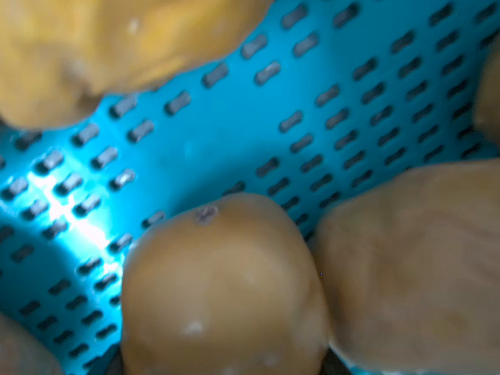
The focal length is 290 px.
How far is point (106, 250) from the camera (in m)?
0.107
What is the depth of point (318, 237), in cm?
10.1
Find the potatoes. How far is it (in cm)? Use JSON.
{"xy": [225, 315], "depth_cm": 7.0}
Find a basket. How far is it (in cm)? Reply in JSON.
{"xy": [78, 211], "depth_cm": 10.0}
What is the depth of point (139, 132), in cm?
9.4
